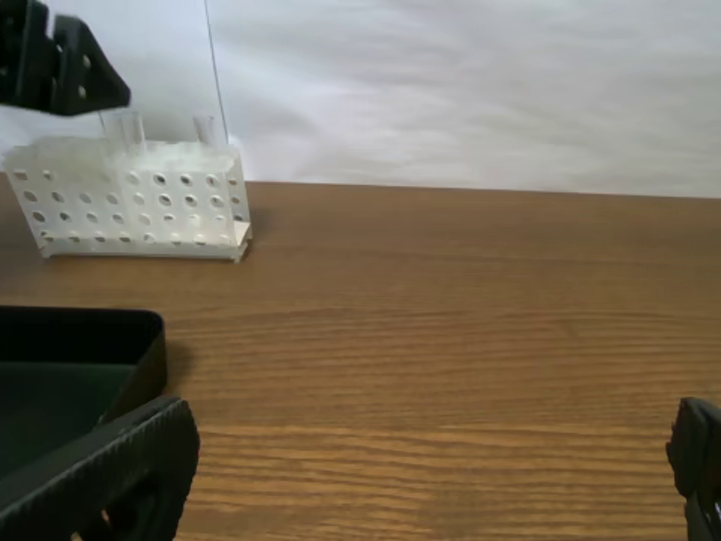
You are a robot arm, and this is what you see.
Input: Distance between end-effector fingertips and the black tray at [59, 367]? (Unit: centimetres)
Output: 35
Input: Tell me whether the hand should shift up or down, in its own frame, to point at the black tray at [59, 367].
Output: down
